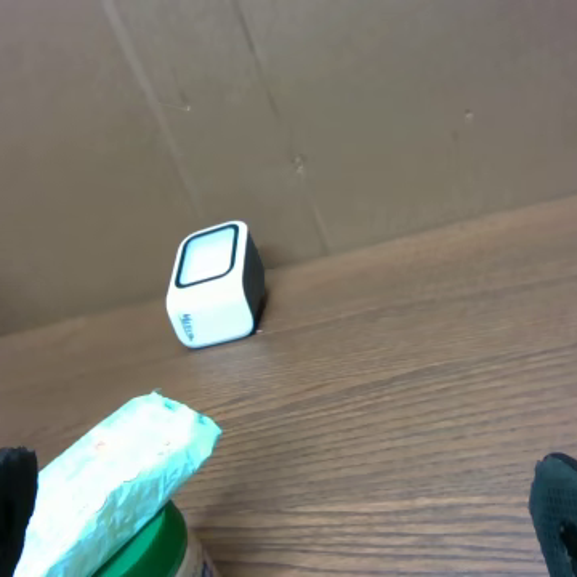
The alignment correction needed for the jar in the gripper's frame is 2.2 inches to the left and 5.3 inches down.
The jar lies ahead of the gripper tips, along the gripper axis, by 3.5 inches.
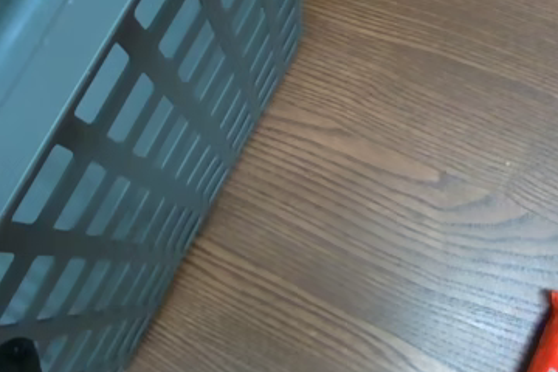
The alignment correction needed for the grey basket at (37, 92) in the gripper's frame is 2.4 inches to the left and 1.6 inches up.
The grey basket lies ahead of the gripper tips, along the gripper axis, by 1.7 inches.
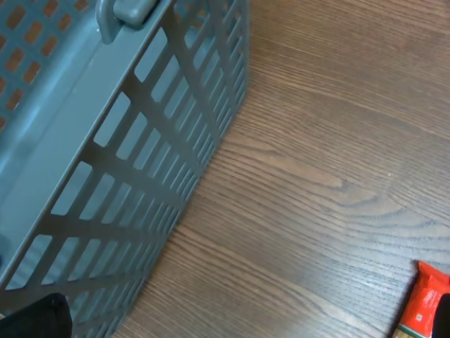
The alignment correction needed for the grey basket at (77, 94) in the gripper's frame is 2.3 inches to the left and 2.0 inches up.
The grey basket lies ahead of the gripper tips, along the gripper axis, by 2.0 inches.
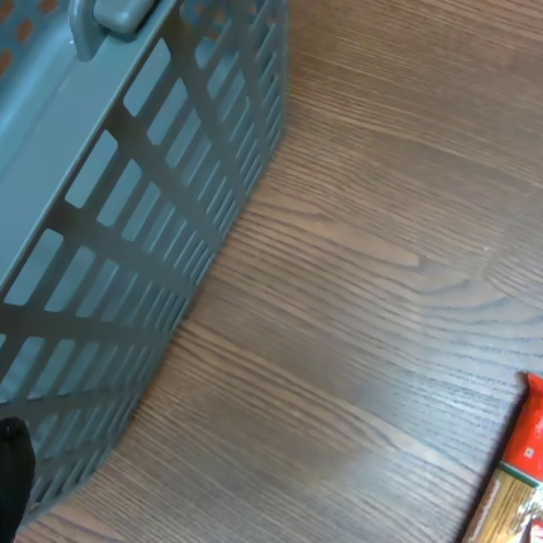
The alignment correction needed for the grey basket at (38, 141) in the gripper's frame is 2.3 inches to the left and 1.9 inches up.
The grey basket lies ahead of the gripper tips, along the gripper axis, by 1.9 inches.
